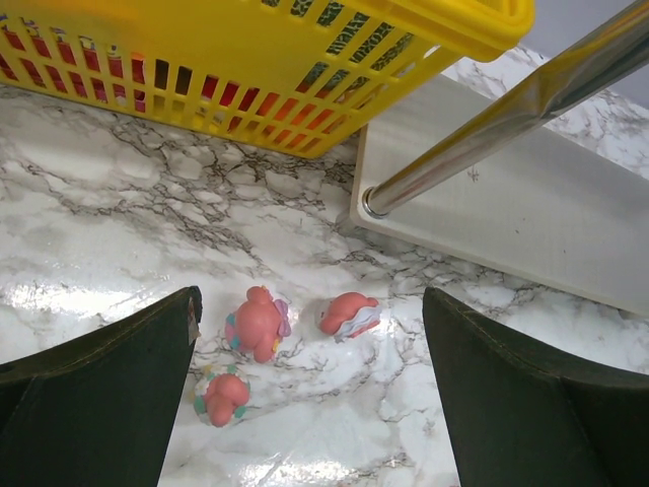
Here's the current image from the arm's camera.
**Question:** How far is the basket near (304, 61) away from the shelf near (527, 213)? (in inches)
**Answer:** roughly 12.4 in

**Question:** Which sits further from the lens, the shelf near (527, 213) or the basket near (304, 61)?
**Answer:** the shelf

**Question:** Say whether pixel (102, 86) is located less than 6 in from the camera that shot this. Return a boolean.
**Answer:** false

